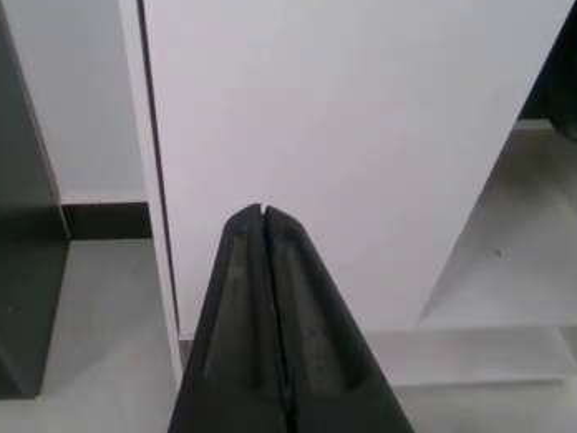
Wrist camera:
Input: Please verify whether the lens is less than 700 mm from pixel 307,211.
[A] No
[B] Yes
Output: B
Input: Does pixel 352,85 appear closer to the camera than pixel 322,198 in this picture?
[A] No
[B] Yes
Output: B
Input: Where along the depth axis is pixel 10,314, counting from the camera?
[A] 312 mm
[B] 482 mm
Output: B
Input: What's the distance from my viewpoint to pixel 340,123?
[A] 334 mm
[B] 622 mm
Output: A
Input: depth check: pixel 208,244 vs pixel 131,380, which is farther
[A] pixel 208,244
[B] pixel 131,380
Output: B
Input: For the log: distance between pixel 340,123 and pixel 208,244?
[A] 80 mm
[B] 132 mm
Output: B
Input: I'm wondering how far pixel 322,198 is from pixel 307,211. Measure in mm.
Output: 15 mm
